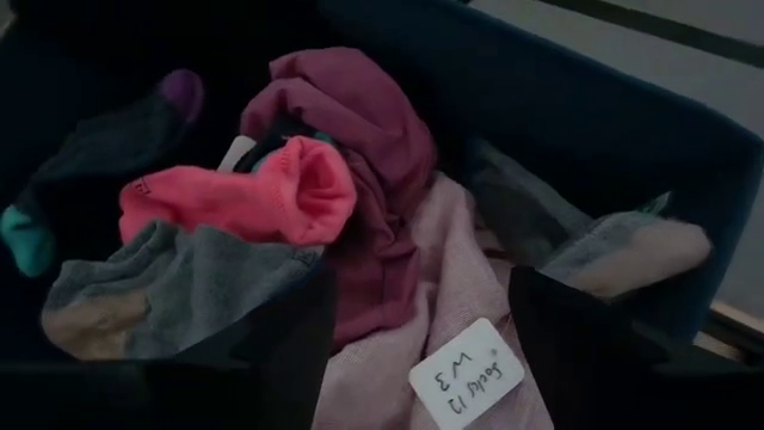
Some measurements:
<question>Check whether the end effector's approach axis comes within 0.046 metres of the white tag.
Options: Yes | No</question>
<answer>No</answer>
<question>How far is the white tag in front of your fingers, counting only the gripper's forward direction?
Options: 0.047 metres | 0.093 metres</question>
<answer>0.047 metres</answer>
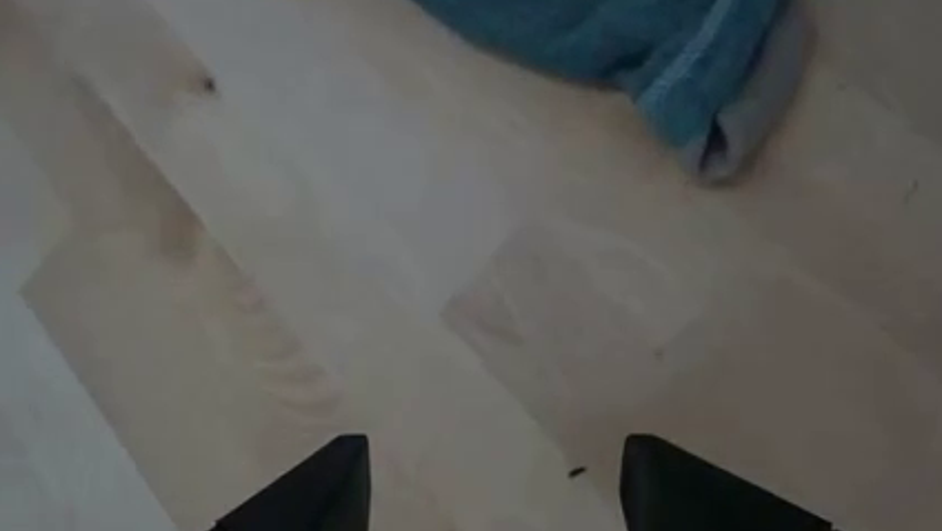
<question>Check whether the end effector's approach axis comes within 0.04 metres of the grey-blue sock seen at <600, 16>.
Options: Yes | No</question>
<answer>No</answer>
<question>How far is the grey-blue sock seen at <600, 16> in front of your fingers, counting only the gripper's forward direction?
Options: 0.138 metres | 0.076 metres</question>
<answer>0.138 metres</answer>
